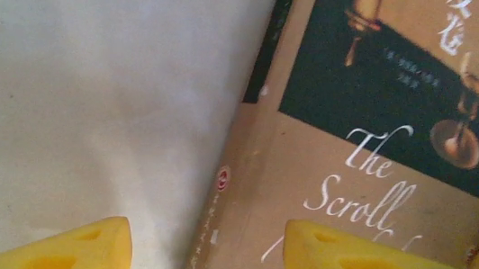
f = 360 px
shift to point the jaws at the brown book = 53 mm right / 12 mm up.
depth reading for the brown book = 120 mm.
